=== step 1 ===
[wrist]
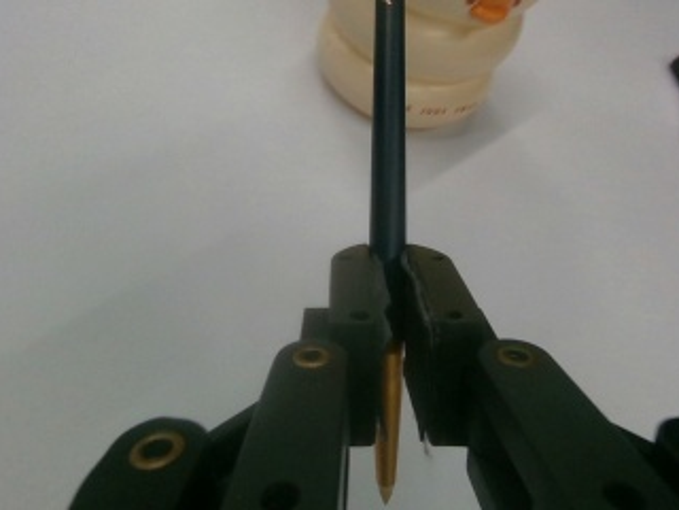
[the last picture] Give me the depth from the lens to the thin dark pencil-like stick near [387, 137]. 9.0cm.
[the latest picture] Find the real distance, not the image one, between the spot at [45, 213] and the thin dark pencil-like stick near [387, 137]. 16.2cm.
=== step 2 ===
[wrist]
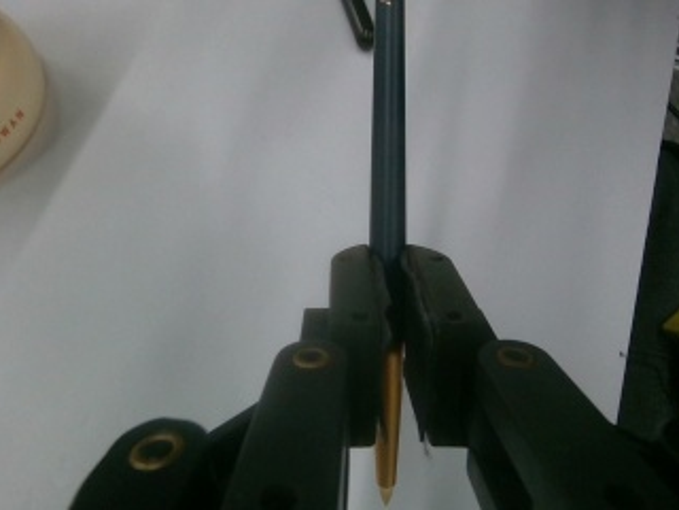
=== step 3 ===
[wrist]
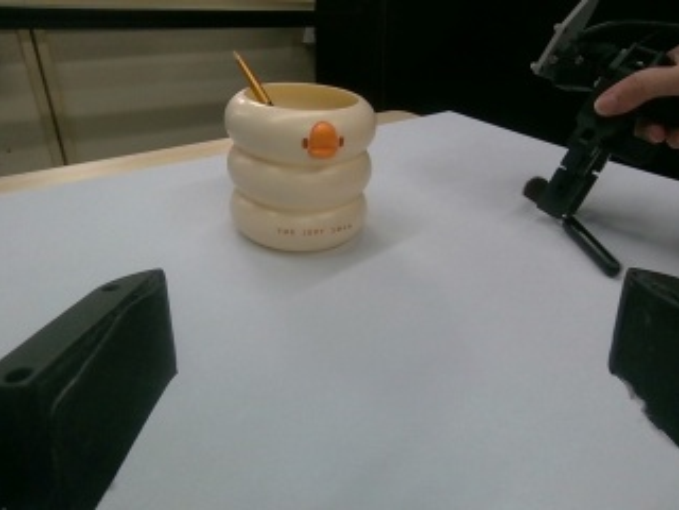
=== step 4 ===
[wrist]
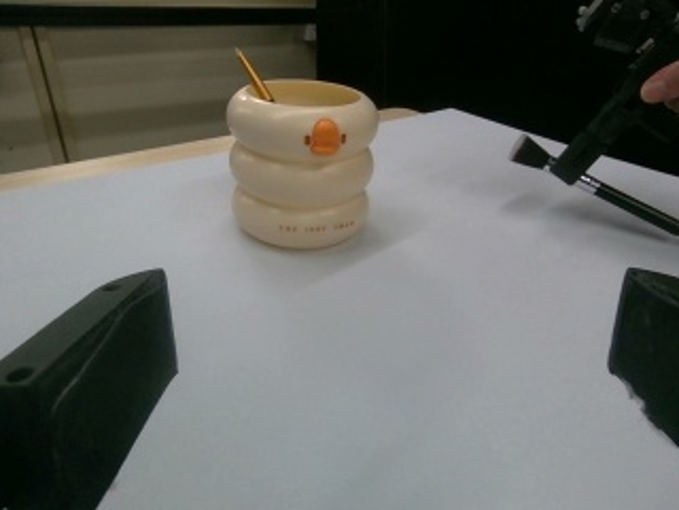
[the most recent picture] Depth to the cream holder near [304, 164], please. 29.0cm.
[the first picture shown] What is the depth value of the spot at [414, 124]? 24.4cm.
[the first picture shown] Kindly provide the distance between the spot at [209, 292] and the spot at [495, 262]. 13.4cm.
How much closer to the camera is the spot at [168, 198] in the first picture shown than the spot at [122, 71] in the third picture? 119.7cm.
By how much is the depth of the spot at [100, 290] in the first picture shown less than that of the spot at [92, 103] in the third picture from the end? 4.4cm.
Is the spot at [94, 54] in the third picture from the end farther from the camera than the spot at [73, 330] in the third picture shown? Yep.
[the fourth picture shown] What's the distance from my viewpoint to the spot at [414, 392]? 22.2cm.
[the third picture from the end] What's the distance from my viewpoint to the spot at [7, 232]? 19.7cm.
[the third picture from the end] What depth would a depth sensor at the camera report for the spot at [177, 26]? 23.9cm.
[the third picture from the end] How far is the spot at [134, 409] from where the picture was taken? 17.5cm.
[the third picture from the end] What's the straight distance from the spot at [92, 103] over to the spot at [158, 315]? 11.3cm.
